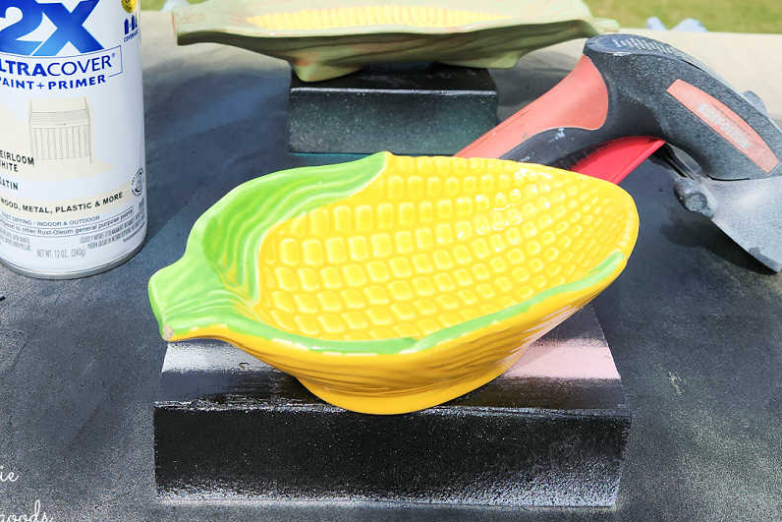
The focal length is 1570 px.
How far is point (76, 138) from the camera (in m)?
0.626
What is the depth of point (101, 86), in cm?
62.4
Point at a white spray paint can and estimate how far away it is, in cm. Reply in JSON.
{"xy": [54, 17], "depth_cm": 60.3}
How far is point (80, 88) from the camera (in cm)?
61.9
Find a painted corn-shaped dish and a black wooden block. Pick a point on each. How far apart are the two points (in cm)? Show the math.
Painted corn-shaped dish: at (397, 270), depth ≈ 57.4 cm
Black wooden block: at (397, 455), depth ≈ 56.1 cm
Difference across the image ≈ 6.5 cm
Depth difference = 57.4 − 56.1 = 1.3 cm
Total distance = √(difference across the image² + depth difference²) = √(6.5² + 1.3²) = 6.6 cm
